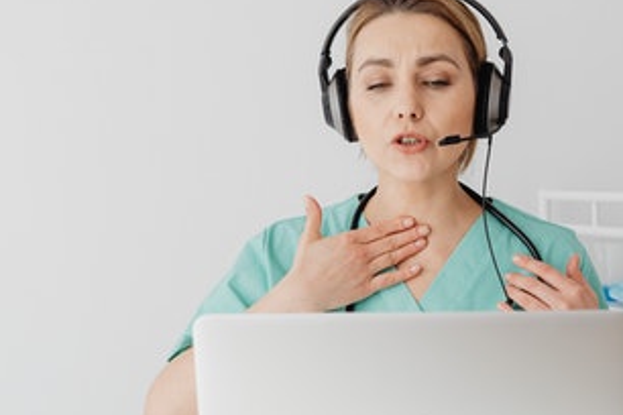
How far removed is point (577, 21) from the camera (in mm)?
2897

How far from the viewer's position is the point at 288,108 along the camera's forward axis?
2660mm

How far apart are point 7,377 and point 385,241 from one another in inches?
47.9

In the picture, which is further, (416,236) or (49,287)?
(49,287)

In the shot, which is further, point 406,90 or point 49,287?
point 49,287

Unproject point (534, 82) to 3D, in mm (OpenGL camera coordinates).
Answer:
(520, 293, -2857)

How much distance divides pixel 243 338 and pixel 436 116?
0.60 meters

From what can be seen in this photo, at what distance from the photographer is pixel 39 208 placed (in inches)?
98.0

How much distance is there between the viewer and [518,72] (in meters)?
2.85

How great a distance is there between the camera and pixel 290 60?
8.71 ft

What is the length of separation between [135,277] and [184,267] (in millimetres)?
103

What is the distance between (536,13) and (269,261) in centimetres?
147

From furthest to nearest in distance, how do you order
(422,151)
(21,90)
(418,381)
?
(21,90) → (422,151) → (418,381)

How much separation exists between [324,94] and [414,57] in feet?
0.41

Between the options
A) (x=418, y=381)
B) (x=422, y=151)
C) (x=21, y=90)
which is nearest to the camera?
(x=418, y=381)

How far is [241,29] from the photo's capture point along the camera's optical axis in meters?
2.62

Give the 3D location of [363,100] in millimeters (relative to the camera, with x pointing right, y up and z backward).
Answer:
(66, 136, -1573)

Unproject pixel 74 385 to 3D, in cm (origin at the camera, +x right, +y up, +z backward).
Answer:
(-48, -36, -253)

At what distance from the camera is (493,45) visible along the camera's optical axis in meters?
2.78

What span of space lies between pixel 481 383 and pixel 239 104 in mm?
1669

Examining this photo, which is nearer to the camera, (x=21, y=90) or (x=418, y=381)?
(x=418, y=381)

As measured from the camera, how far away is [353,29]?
1.62m

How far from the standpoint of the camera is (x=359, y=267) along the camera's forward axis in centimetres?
149
